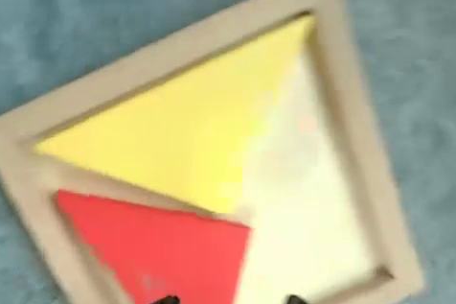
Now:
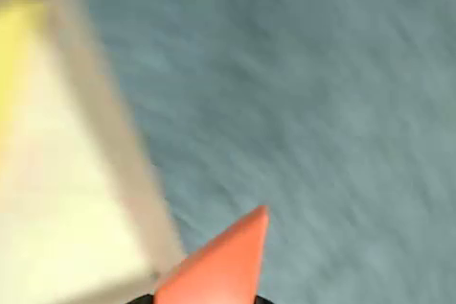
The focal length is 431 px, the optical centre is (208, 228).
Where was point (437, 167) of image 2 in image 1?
out of view
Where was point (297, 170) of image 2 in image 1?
out of view
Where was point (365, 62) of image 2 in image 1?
out of view
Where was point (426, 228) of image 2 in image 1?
out of view
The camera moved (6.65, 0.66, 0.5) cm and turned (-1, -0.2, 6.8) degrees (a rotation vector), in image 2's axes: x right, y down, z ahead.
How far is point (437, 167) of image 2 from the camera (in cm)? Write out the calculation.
Match in image 1: out of view, so can't triangulate
Depth ≈ 17.7 cm
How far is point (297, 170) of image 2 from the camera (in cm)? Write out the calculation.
Match in image 1: out of view, so can't triangulate
Depth ≈ 16.9 cm
